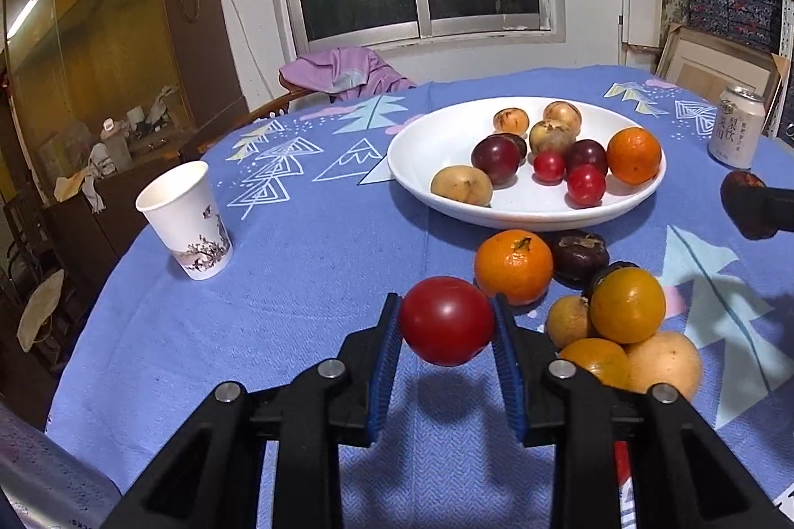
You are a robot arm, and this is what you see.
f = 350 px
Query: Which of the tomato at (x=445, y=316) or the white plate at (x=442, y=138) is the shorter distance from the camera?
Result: In the depth comparison of the tomato at (x=445, y=316) and the white plate at (x=442, y=138), the closer one is the tomato.
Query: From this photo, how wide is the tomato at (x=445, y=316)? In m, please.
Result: The width across the tomato at (x=445, y=316) works out to 0.029 meters.
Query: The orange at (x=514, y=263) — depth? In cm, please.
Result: The z-distance from the camera to the orange at (x=514, y=263) is 18.2 centimeters.
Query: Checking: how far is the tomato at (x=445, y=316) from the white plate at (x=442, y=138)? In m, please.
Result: The distance of the tomato at (x=445, y=316) from the white plate at (x=442, y=138) is about 0.292 meters.
